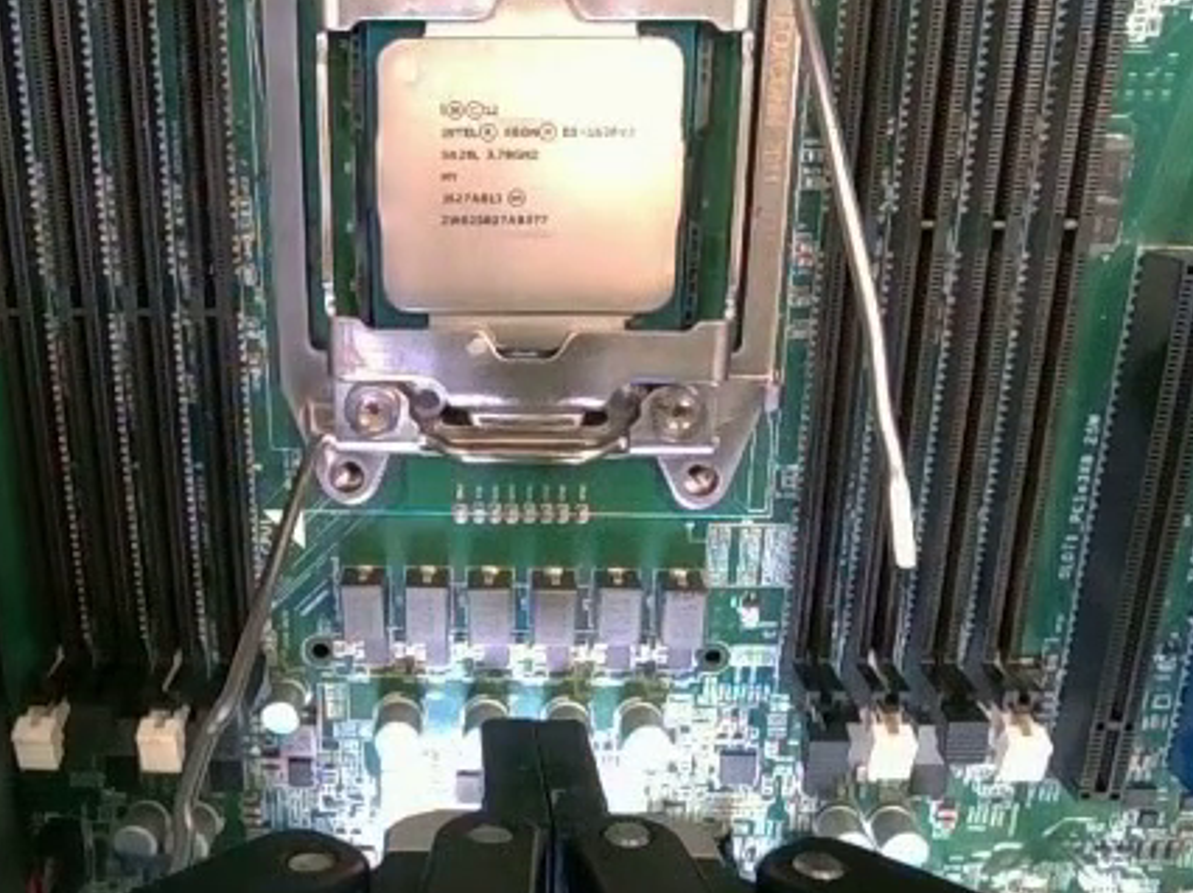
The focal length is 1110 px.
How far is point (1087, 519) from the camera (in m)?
0.18
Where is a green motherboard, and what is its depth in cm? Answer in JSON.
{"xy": [511, 527], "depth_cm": 17.9}
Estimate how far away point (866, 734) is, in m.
0.17
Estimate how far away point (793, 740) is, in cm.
19.1
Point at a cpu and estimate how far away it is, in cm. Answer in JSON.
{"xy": [527, 138], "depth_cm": 15.2}
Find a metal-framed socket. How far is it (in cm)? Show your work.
Position in the image: (522, 362)
Edges: (270, 194), (840, 161)
Apparent size = sqrt((840 - 270)**2 + (194 - 161)**2) = 571 px
True size ~ 8.2 cm
Distance from the camera = focal length * true size / apparent size = 1110 * 8.2 / 571 = 15.9 cm
